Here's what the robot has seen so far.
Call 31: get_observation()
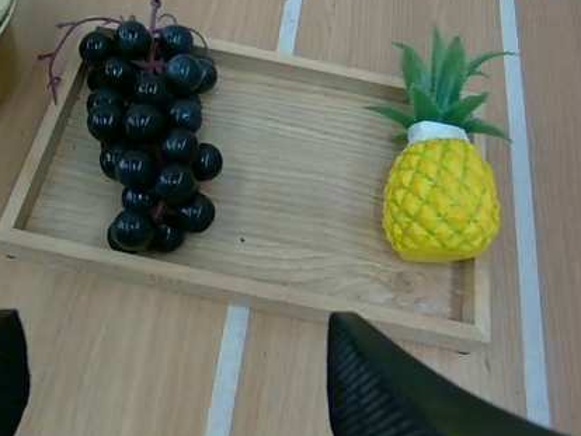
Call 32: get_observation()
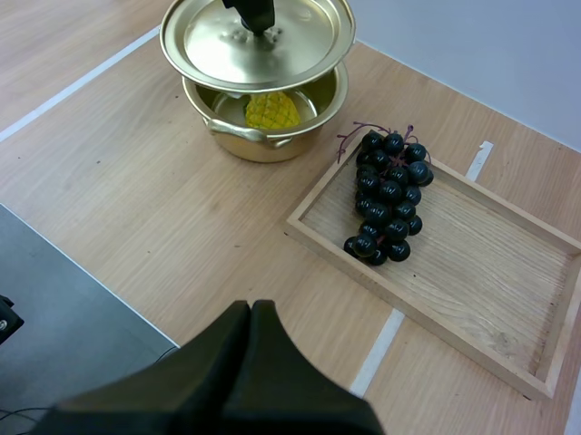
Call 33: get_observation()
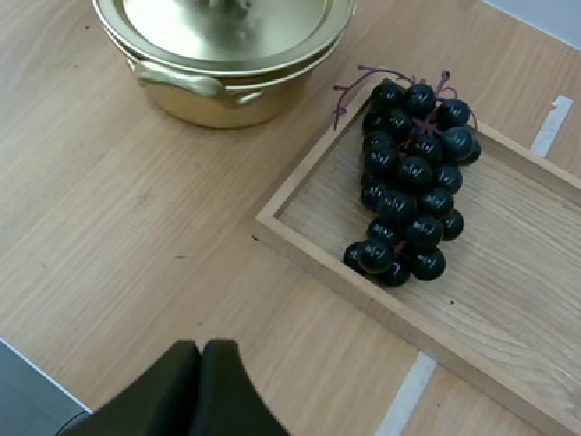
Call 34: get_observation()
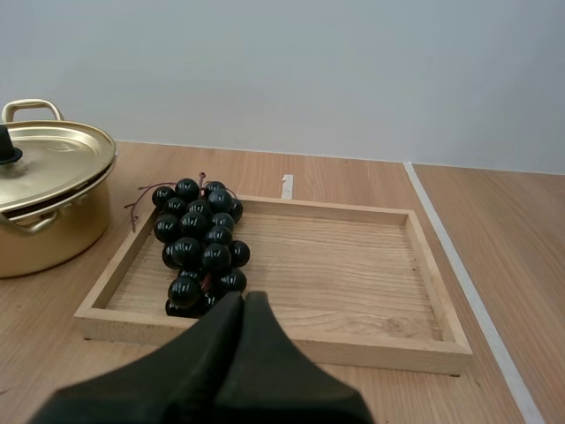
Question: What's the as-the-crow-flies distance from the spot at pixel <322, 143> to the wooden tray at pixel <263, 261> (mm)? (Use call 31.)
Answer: 87 mm

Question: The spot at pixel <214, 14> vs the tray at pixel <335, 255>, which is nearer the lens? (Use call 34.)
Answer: The tray at pixel <335, 255>

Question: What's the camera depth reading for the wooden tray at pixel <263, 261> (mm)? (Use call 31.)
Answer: 304 mm

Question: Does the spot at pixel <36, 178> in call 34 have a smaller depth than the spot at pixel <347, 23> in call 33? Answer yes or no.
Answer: Yes

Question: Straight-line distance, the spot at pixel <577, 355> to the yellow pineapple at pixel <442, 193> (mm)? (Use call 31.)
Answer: 132 mm

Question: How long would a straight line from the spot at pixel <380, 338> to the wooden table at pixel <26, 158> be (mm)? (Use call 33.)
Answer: 261 mm

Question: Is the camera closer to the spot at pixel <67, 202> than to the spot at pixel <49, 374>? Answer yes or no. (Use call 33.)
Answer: No

